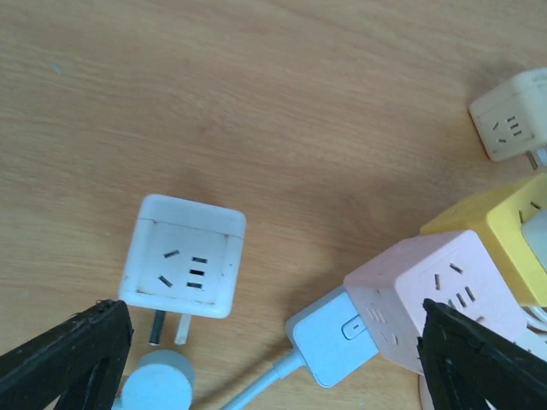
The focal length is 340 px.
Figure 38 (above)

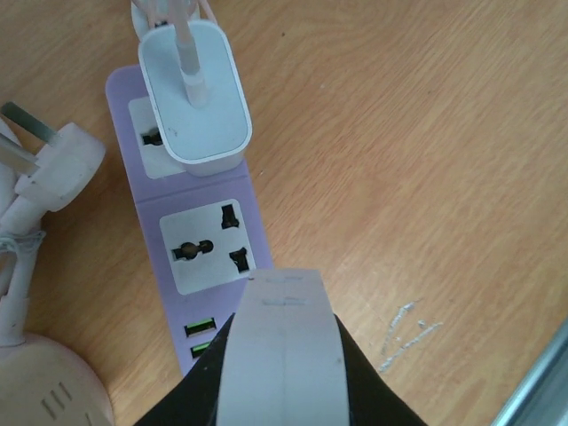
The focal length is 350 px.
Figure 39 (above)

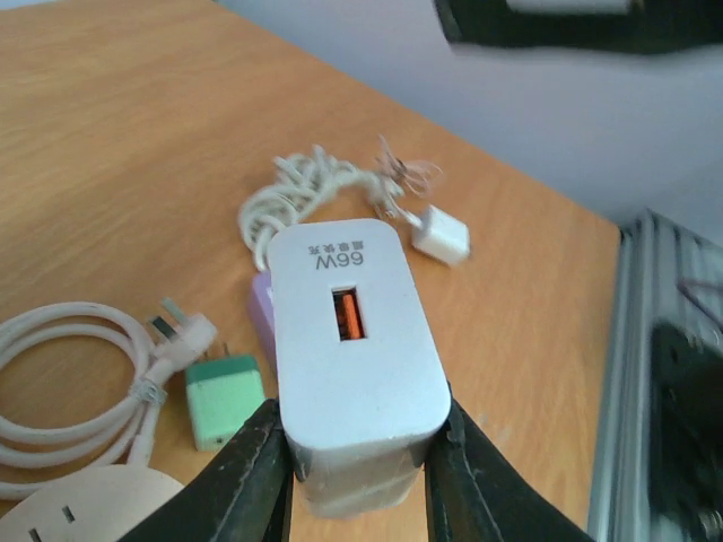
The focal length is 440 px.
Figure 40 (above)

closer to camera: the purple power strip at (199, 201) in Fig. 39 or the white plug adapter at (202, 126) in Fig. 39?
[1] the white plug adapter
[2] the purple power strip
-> 1
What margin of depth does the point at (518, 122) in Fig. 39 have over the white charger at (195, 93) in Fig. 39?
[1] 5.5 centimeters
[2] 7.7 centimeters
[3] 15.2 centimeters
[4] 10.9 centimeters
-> 4
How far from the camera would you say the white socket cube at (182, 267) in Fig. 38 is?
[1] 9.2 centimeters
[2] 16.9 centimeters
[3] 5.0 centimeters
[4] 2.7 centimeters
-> 2
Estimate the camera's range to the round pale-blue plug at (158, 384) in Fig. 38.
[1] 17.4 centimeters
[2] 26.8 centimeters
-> 1
